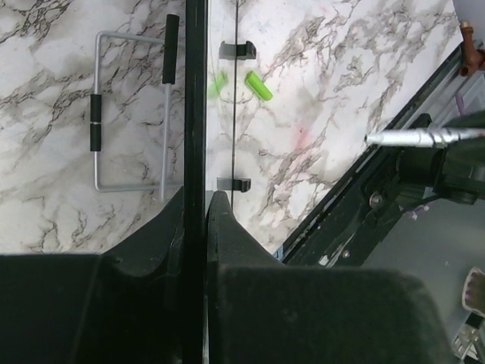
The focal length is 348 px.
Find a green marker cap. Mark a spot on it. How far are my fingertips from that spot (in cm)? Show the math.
Where the fingertips would meet: pixel (197, 199), depth ~ 14.9 cm
Green marker cap: pixel (258, 85), depth ~ 41.1 cm
Ahead = object depth - fingertip depth = 41.1 - 14.9 = 26.2 cm
Right of the fingertips ~ 6.1 cm
Down from the fingertips ~ -10.2 cm
Distance = sqrt(ahead**2 + right**2 + down**2) = sqrt(26.2**2 + 6.1**2 + (-10.2)**2) = 28.8 cm
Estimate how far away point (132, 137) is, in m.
0.353
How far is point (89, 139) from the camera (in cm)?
33.2
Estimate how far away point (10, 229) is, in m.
0.308
